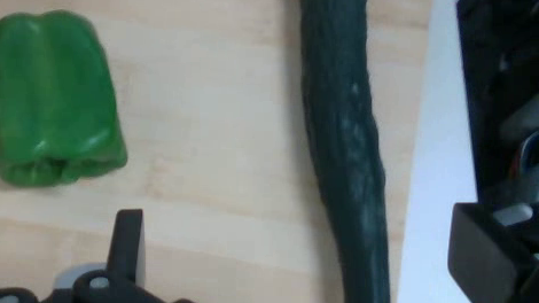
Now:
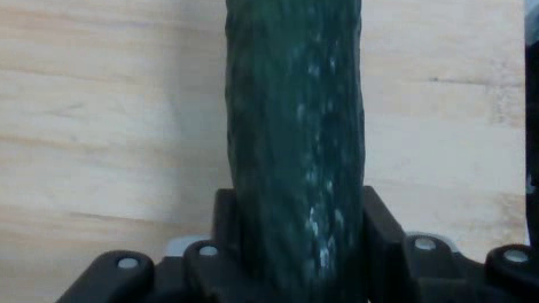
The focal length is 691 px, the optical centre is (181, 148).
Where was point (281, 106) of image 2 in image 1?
out of view
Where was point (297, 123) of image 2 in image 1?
out of view
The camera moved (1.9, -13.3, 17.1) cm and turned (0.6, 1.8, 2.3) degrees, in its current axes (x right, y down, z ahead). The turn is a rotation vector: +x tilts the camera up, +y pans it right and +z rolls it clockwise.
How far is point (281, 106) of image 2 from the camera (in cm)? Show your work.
Same point in image 1: out of view, so can't triangulate
Estimated depth ~ 16.3 cm
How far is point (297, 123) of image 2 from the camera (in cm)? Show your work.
Same point in image 1: out of view, so can't triangulate
Estimated depth ~ 16.1 cm
